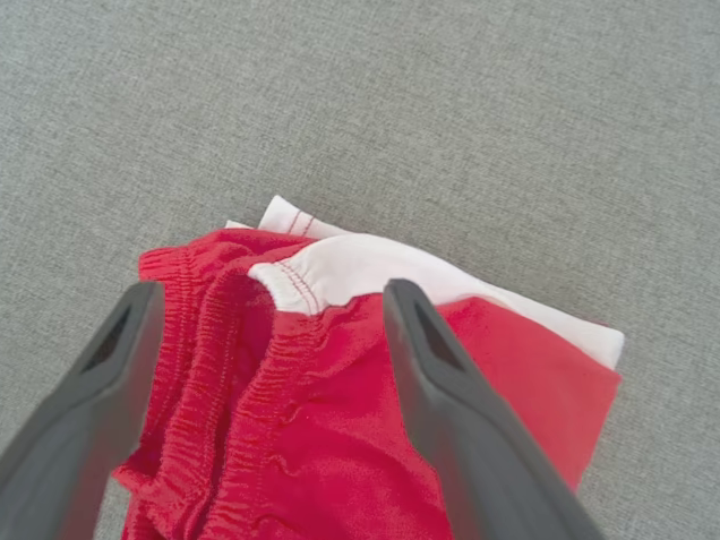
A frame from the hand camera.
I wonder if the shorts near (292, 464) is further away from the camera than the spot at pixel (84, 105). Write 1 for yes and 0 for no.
0
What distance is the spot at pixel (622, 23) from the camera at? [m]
Somewhere near 0.25 metres.
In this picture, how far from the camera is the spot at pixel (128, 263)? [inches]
Estimated at 8 inches.
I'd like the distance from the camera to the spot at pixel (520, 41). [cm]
24 centimetres from the camera.
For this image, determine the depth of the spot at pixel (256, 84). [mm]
About 223 millimetres.
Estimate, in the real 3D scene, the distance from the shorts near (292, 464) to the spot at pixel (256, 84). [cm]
Looks like 15 centimetres.
